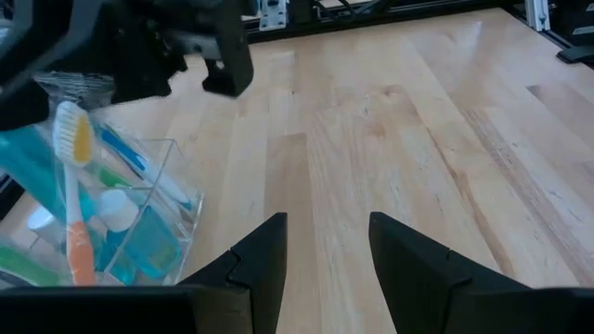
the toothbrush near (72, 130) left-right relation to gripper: Left
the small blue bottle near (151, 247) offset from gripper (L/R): 13 centimetres to the left
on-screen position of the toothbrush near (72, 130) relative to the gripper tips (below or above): Above
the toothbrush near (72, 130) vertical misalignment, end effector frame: 2 centimetres up
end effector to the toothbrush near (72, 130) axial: 5 centimetres
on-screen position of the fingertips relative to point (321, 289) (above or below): Above
